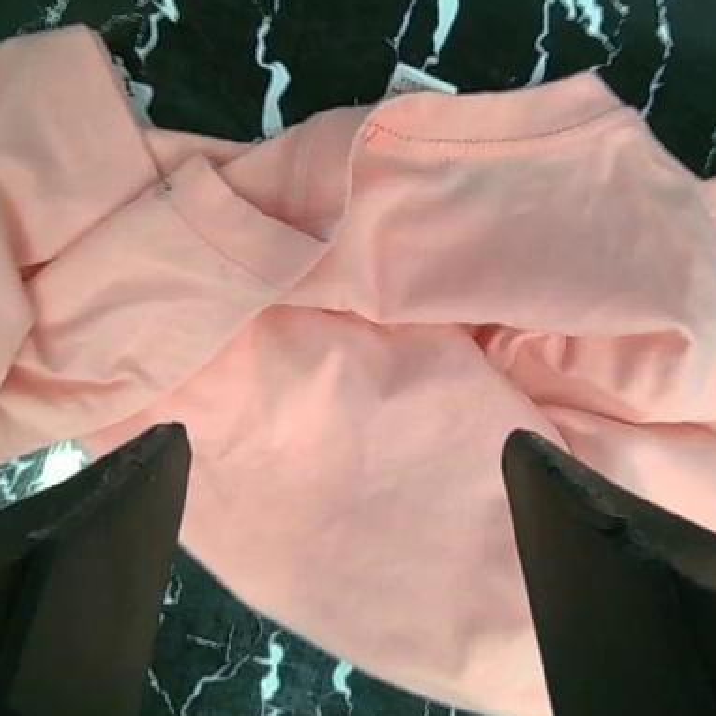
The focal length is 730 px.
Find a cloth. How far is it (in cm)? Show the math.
Pixel: (362, 293)
Edges: (255, 606), (478, 94)
Span in the image = √((478 - 255)² + (606 - 94)²) = 558 px
Physical span ≈ 21.8 cm
Depth = focal length × physical span / span in the image = 730 × 21.8 / 558 = 28.5 cm
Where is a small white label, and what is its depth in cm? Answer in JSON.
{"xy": [409, 77], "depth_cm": 28.4}
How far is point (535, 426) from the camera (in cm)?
28.3
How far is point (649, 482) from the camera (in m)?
0.288
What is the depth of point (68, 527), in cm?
9.2
